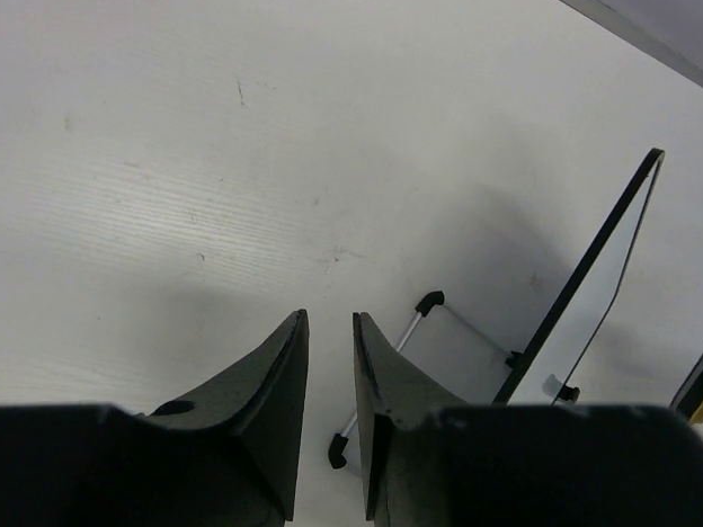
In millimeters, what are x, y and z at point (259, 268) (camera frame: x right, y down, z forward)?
(-65, 4, 312)

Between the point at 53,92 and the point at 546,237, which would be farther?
the point at 546,237

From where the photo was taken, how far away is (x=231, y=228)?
30.5 centimetres

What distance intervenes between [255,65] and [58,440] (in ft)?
1.05

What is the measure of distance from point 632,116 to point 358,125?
11.86 inches

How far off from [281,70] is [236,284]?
0.510 ft

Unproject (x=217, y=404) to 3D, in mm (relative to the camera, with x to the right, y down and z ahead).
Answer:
(-23, 24, 74)

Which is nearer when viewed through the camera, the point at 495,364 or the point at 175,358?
the point at 175,358

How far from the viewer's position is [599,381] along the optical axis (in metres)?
0.43

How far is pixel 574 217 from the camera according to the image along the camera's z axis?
0.42 meters

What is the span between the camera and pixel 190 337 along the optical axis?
29.5 centimetres

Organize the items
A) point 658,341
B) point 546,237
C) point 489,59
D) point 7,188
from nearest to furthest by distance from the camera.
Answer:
point 7,188 < point 489,59 < point 546,237 < point 658,341

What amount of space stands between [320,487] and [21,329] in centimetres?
22.7

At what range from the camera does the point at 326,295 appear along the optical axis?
13.00 inches

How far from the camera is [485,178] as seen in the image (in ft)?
1.25

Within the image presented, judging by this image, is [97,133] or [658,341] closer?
[97,133]

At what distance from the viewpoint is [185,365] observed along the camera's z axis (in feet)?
0.96

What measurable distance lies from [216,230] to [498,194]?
0.24 m

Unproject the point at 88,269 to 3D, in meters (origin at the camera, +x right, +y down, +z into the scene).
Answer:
(-0.164, 0.004, 0.273)

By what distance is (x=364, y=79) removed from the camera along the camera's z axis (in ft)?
1.11

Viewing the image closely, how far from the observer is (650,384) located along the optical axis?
463mm

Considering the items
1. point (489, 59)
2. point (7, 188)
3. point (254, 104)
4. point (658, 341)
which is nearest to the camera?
point (7, 188)

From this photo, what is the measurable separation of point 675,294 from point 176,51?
529 millimetres
